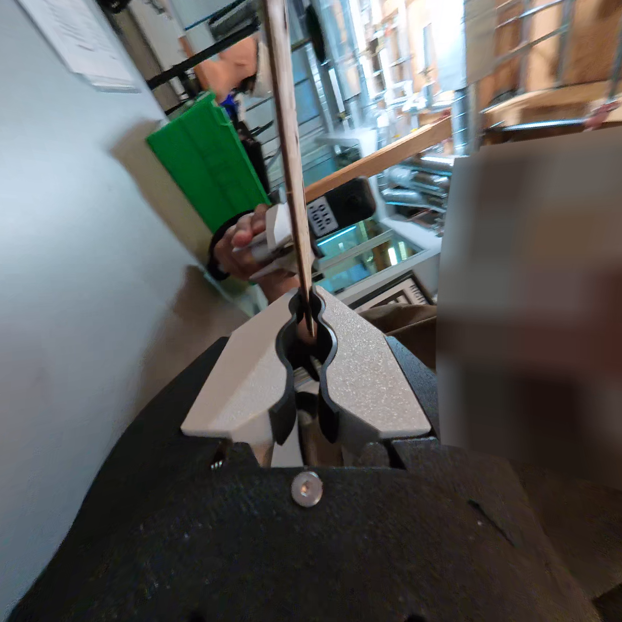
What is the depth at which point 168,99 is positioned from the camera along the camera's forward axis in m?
3.46

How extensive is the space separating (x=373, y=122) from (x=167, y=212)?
4431 mm

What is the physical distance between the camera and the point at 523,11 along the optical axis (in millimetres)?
2158

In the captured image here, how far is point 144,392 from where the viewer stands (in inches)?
5.53

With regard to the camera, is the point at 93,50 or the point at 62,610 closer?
the point at 62,610

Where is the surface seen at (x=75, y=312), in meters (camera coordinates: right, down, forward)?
(-0.111, 0.001, 0.124)

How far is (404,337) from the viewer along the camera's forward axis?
0.48 meters

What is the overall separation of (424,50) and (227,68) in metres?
2.02

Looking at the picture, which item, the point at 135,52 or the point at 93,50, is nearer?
the point at 93,50

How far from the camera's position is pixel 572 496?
0.871 feet

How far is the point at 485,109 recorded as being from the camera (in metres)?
2.41

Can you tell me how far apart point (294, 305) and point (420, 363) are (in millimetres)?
56

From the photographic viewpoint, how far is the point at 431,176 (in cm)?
278.8

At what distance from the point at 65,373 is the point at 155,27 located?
5783 millimetres

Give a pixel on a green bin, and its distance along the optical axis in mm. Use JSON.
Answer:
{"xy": [201, 168], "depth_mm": 352}

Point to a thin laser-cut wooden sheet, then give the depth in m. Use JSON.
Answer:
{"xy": [286, 134], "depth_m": 0.076}

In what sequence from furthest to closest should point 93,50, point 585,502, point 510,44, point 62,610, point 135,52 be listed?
point 135,52 → point 510,44 → point 93,50 → point 585,502 → point 62,610

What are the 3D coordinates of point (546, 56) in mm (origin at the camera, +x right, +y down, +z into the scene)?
(1976, -2142, 2194)

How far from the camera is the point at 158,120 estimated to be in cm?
42.4
